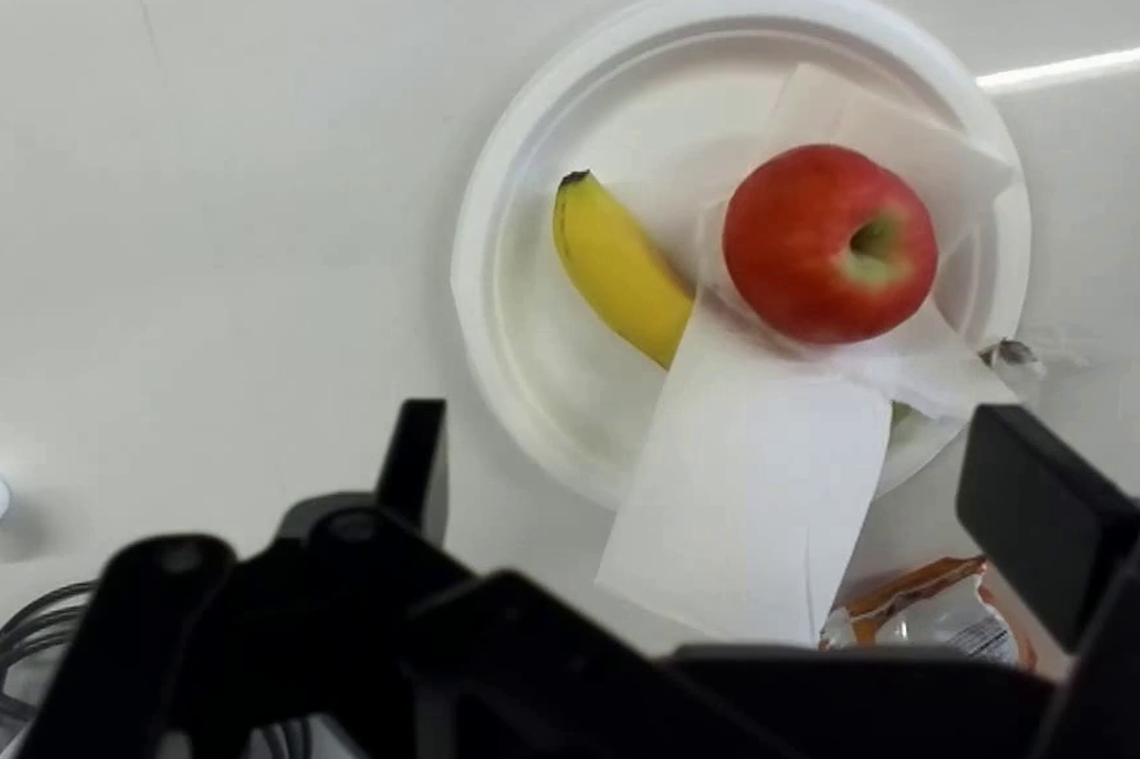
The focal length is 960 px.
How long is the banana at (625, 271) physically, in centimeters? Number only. 7.4
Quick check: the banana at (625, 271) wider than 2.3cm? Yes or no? yes
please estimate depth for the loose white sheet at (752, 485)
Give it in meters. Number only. 0.342
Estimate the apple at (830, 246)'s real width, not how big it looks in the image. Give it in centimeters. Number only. 7.4
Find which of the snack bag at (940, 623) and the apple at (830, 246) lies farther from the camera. snack bag
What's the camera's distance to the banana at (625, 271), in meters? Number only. 0.365
